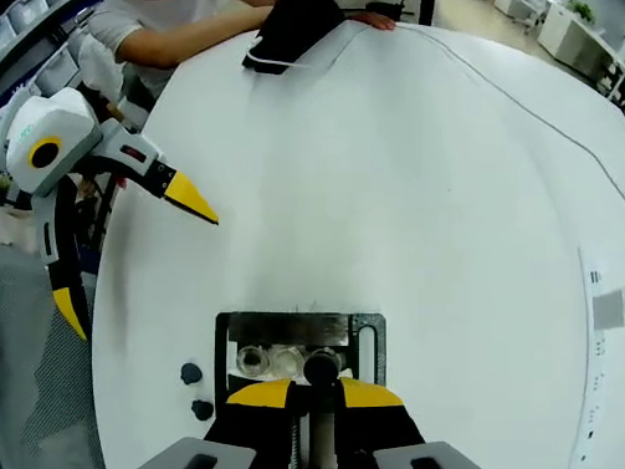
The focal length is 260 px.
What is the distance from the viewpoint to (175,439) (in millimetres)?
167

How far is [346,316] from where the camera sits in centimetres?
15.8

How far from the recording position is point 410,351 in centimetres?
18.2

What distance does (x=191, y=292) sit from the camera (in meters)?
0.218

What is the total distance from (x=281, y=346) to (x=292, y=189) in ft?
0.473

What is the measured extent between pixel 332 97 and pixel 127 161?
0.765ft

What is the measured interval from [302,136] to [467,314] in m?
0.234

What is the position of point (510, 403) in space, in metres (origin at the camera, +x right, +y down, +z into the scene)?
(0.179, 0.146, 0.149)

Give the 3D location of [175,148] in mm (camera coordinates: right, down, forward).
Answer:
(-171, -111, 289)

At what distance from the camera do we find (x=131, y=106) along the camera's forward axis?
655 millimetres

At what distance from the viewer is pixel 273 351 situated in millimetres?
151

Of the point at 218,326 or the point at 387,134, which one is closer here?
the point at 218,326

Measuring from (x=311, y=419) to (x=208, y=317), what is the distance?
0.400ft

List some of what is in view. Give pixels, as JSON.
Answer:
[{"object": "white power strip", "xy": [595, 360]}]

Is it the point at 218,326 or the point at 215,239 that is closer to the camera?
the point at 218,326

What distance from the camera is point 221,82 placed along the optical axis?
0.330 m

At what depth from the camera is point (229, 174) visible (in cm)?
26.0

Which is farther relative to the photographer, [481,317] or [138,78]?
[138,78]
